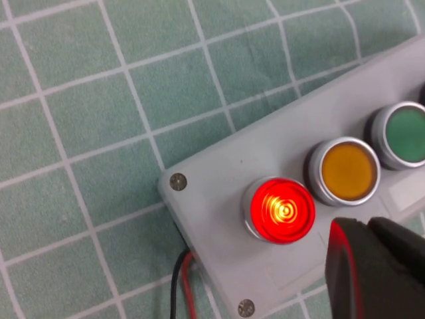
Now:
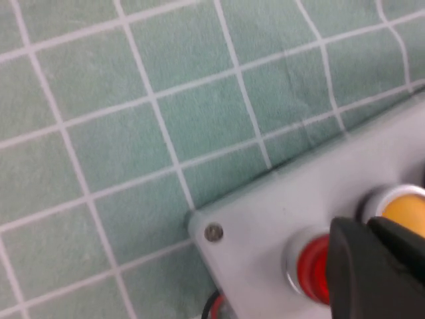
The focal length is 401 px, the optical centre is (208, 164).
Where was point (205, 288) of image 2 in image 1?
[176, 247]
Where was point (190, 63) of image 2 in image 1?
[160, 37]
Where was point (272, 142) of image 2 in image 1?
[237, 111]
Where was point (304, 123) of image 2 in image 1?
[266, 94]
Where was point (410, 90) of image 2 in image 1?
[361, 64]
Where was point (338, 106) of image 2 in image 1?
[296, 79]
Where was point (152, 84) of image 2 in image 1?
[125, 55]
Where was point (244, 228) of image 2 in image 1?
[207, 176]
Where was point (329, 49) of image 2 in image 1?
[285, 25]
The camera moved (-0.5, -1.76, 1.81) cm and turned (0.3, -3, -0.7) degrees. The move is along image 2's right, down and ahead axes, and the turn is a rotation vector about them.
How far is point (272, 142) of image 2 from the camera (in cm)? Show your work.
In image 1: (237, 111)
Lens distortion: small
Without the rotation = (237, 111) rotated by (-0.3, 3, 0.7) degrees = (259, 113)
Disparity in y = 113 − 142 = -29 px
Pixels from centre = 113 − 164 = -51 px
Depth = (focal length × move down − pixels from centre × move ahead) ÷ disparity = (401 × (-1.76) − (-51) × 1.81) ÷ (-29) = (-705.76 − (-92.31)) ÷ (-29) = -613.45 ÷ (-29) = 21.2 cm
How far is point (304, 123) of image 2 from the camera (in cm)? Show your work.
In image 1: (266, 94)
Lens distortion: small
Without the rotation = (266, 94) rotated by (-0.3, 3, 0.7) degrees = (288, 96)
Disparity in y = 96 − 123 = -27 px
Pixels from centre = 96 − 164 = -68 px
Depth = (focal length × move down − pixels from centre × move ahead) ÷ disparity = (401 × (-1.76) − (-68) × 1.81) ÷ (-27) = (-705.76 − (-123.08)) ÷ (-27) = -582.68 ÷ (-27) = 21.6 cm
